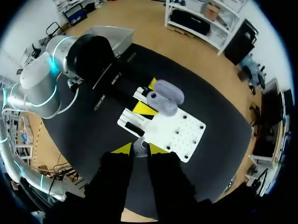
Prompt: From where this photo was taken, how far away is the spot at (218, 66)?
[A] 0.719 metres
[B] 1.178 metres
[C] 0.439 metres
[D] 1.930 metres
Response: B

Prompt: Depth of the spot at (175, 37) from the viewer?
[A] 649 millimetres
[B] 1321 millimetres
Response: B

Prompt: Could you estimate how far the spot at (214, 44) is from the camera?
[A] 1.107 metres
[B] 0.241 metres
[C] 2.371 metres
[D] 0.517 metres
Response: A

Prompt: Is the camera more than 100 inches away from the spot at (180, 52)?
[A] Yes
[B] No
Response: B

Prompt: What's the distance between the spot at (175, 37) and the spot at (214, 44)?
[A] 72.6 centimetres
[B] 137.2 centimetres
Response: A

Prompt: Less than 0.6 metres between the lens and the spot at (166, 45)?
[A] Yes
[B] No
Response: B

